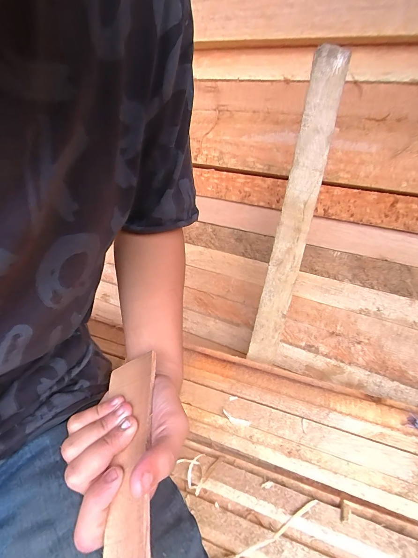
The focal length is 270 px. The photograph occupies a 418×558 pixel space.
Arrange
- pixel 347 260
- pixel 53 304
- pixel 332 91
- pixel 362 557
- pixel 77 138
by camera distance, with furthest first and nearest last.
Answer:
1. pixel 347 260
2. pixel 332 91
3. pixel 362 557
4. pixel 53 304
5. pixel 77 138

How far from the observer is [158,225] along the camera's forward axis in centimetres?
30.2

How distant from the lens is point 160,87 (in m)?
0.208

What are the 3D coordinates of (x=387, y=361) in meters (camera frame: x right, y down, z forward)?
(0.329, 0.152, 0.503)

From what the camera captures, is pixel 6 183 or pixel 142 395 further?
pixel 142 395

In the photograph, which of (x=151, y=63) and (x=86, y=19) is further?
(x=151, y=63)

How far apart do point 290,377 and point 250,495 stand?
16.2 cm

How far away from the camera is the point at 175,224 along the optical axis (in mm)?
309

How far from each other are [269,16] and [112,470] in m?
0.708

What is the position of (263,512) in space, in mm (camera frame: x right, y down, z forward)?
(66, 283, 331)

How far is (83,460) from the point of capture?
18.3 cm

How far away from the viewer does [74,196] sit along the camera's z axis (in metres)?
0.185

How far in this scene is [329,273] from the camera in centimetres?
52.0

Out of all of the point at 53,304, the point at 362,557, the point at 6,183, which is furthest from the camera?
the point at 362,557

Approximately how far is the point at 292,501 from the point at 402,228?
453mm

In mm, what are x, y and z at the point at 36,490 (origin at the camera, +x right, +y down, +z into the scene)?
(-121, 149, 193)

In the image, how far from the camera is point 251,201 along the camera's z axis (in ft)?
1.823

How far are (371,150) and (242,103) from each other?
26.3 cm

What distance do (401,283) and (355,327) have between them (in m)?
0.109

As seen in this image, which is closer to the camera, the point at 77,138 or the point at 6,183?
the point at 6,183

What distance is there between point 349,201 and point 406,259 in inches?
5.44

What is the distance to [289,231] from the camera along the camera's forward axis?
1.422 feet

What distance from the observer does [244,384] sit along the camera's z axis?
0.414m
